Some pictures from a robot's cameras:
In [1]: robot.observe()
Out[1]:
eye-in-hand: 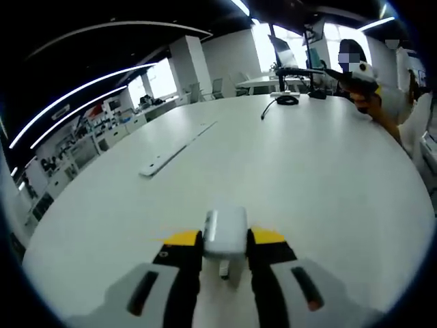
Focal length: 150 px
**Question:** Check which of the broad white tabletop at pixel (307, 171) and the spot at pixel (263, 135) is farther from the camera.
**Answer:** the spot at pixel (263, 135)

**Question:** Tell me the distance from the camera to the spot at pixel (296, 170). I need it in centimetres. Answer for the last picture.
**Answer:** 19.0 centimeters

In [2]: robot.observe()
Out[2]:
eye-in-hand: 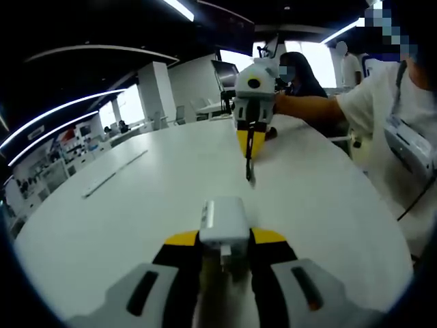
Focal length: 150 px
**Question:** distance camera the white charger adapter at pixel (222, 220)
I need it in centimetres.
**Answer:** 9.7 centimeters

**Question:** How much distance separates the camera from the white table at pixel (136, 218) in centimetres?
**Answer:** 16.5 centimeters

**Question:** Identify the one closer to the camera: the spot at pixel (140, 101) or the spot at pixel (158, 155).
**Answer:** the spot at pixel (158, 155)

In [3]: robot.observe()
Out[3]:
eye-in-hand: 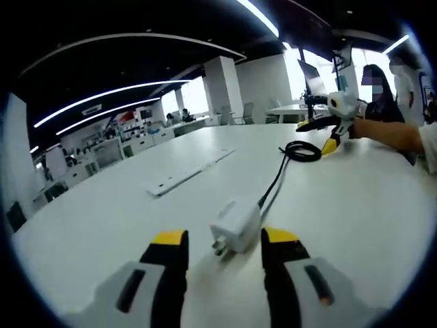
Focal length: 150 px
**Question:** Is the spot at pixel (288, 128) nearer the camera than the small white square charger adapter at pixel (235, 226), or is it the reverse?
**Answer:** the small white square charger adapter at pixel (235, 226)

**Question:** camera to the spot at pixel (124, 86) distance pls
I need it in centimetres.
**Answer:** 358.5 centimeters

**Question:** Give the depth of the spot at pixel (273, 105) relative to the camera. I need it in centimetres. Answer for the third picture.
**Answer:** 273.0 centimeters

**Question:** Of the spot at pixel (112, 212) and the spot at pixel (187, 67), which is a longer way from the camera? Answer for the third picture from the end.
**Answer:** the spot at pixel (187, 67)

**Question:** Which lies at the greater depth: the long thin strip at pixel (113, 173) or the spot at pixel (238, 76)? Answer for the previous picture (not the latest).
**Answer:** the long thin strip at pixel (113, 173)

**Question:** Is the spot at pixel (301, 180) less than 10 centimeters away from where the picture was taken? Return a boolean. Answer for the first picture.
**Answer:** false

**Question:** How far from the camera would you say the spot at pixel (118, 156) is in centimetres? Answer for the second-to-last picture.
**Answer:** 53.2 centimeters

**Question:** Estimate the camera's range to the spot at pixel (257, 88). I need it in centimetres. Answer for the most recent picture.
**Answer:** 441.4 centimeters

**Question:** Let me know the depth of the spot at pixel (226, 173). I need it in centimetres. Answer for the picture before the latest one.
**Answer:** 23.3 centimeters

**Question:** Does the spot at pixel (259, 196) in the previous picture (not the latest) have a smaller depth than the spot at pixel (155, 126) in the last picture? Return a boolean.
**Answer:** true

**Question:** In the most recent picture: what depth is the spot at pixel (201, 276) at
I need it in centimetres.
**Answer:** 10.6 centimeters

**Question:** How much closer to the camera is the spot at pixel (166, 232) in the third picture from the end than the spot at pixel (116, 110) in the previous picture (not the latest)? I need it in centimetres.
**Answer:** 498.7 centimeters

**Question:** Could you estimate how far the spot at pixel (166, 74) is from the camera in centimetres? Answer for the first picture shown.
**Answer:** 482.9 centimeters

